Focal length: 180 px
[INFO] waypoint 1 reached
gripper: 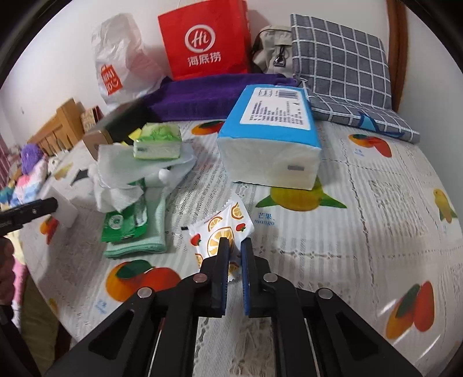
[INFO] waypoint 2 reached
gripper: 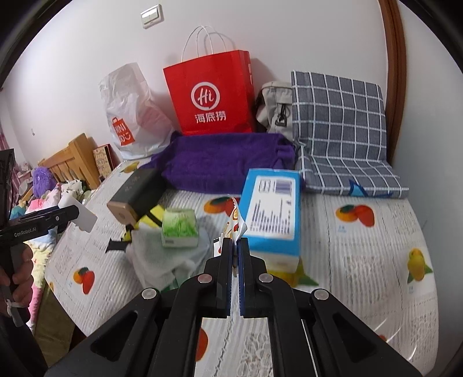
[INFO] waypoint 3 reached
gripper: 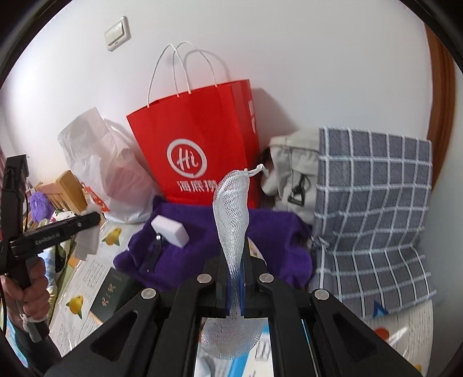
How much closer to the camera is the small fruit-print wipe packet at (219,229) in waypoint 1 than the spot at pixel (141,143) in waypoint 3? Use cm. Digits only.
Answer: 19.5
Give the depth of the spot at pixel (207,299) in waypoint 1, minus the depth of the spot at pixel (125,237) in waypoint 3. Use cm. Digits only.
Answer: -34.9
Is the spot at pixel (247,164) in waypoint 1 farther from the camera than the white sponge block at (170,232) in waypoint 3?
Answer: no
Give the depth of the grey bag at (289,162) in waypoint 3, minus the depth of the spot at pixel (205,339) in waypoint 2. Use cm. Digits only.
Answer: 12.9
